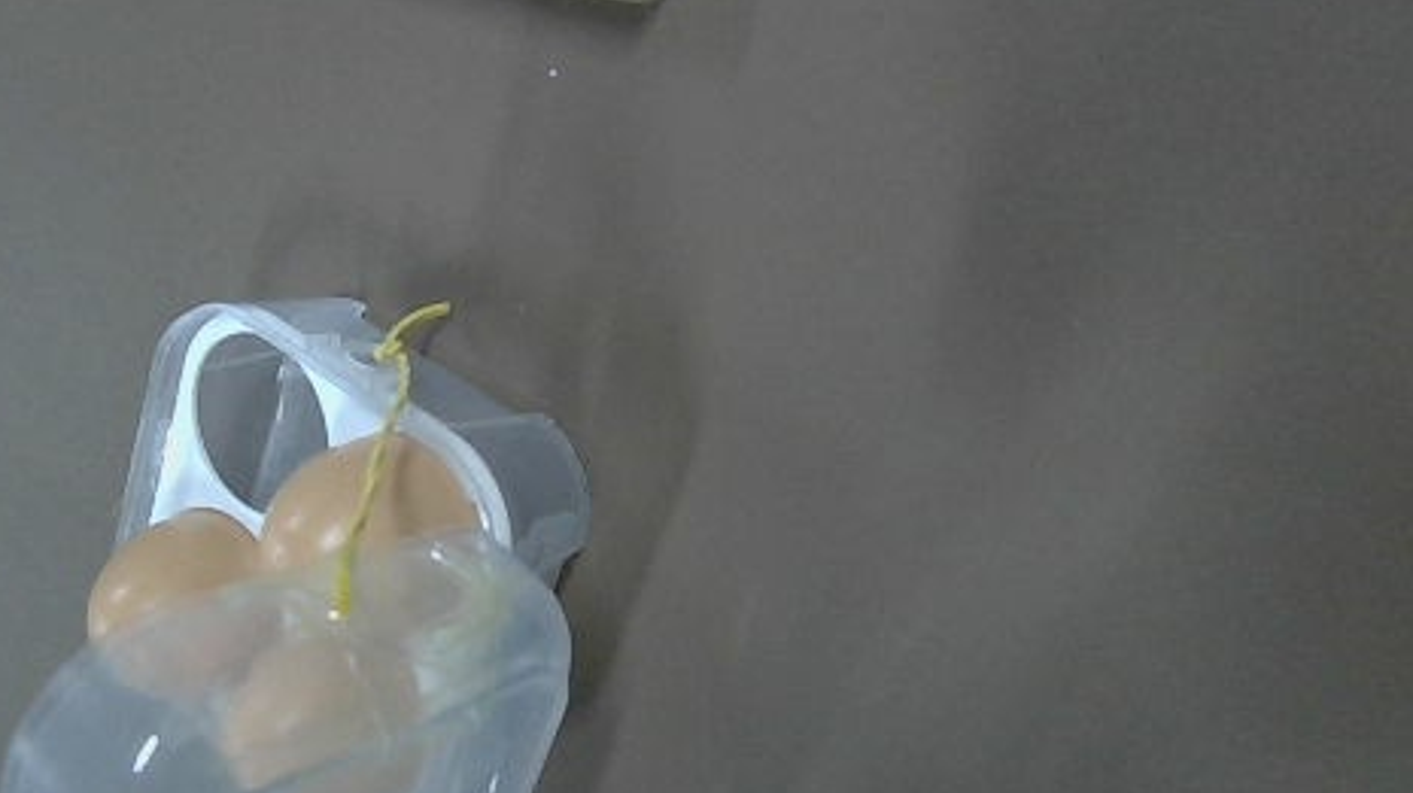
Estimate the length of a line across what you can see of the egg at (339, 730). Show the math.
Actual size ≈ 2.8 cm
Opposite edges: (220, 730), (408, 730)
Size in the image = 408 - 220 = 188 px
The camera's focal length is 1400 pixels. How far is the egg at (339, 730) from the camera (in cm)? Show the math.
Distance from the camera = focal length * actual size / size in the image = 1400 * 2.8 / 188 = 20.9 cm
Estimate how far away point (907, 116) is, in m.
0.245
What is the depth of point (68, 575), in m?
0.424
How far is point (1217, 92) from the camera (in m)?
0.216
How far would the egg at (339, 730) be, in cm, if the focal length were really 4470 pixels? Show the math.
Distance from the camera = focal length * actual size / size in the image = 4470 * 2.8 / 188 = 66.6 cm
